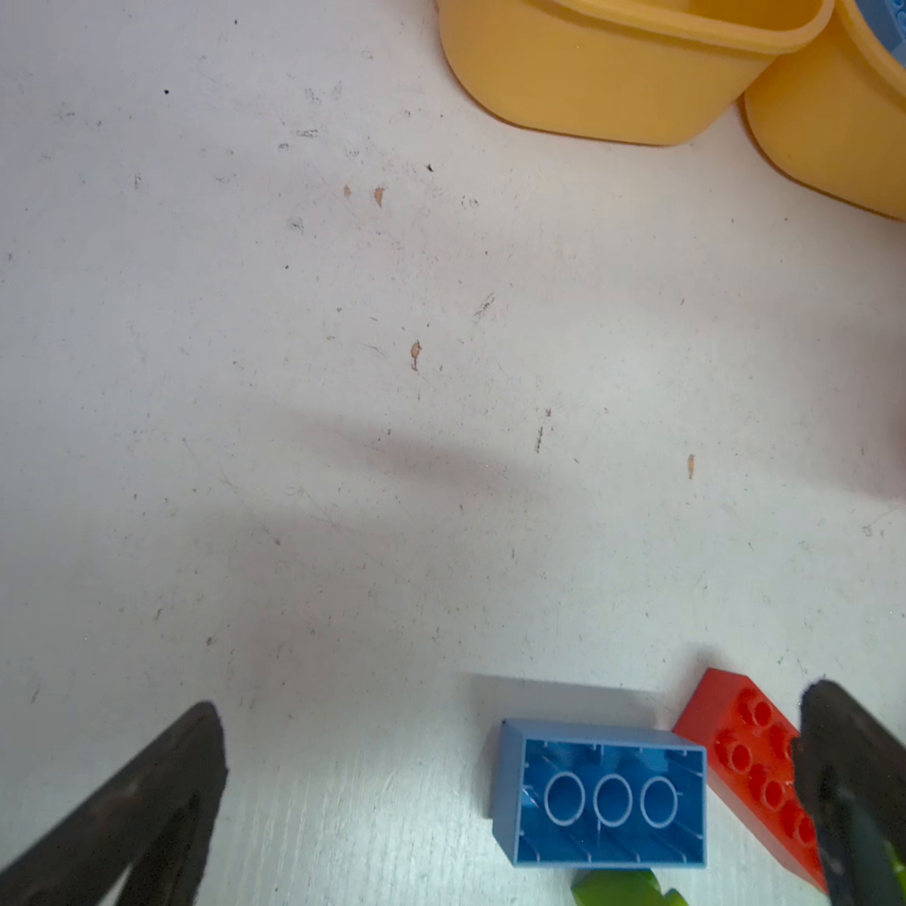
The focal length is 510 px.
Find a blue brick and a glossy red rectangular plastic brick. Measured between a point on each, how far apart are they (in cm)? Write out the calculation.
Blue brick: pixel (597, 790), depth ≈ 16.0 cm
Glossy red rectangular plastic brick: pixel (733, 722), depth ≈ 17.5 cm
Gap in the image plane ≈ 5.2 cm
Depth gap = 17.5 - 16.0 = 1.5 cm
Total distance = √(gap in the image plane² + depth gap²) = √(5.2² + 1.5²) = 5.4 cm
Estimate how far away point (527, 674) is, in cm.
17.7
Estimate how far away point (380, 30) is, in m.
0.220
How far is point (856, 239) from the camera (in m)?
0.276
